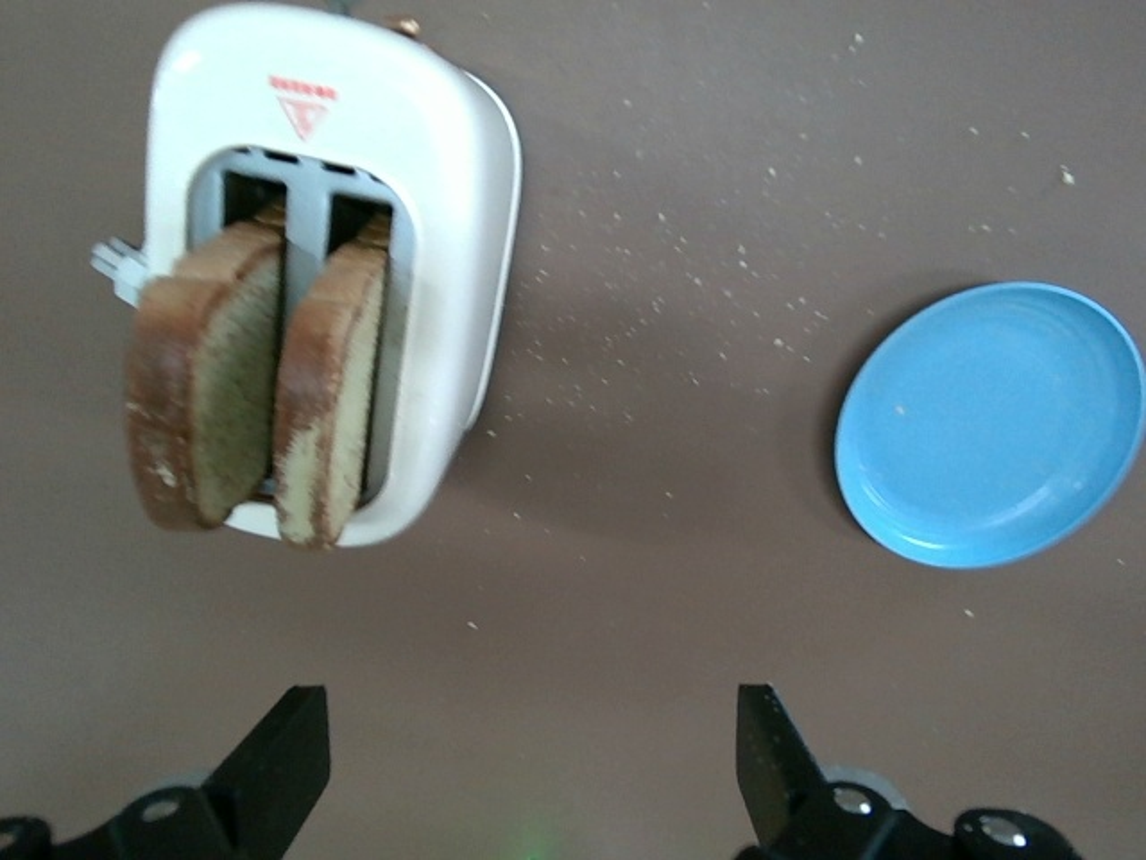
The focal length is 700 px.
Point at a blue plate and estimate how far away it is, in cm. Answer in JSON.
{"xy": [989, 430], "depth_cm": 46.5}
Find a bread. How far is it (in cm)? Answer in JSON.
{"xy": [328, 359], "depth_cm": 21.7}
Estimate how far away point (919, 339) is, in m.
0.439
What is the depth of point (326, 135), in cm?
25.5
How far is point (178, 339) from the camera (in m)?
0.213
